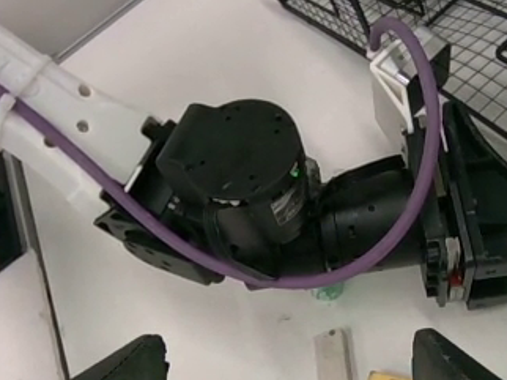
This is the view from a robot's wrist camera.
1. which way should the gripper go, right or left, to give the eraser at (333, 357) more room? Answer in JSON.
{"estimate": "left"}
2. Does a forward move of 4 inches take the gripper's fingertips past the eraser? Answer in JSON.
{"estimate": false}
